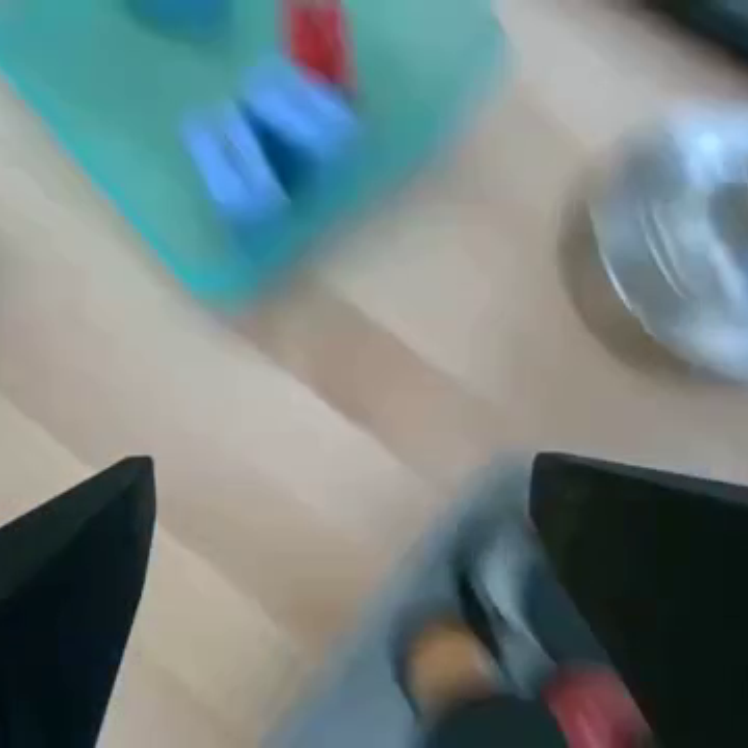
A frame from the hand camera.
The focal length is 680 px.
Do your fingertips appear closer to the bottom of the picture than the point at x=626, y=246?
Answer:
yes
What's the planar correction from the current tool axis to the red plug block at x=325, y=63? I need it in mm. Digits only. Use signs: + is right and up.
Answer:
5, 80
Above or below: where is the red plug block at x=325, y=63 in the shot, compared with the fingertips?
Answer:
above
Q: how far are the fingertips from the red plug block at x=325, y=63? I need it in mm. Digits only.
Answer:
252
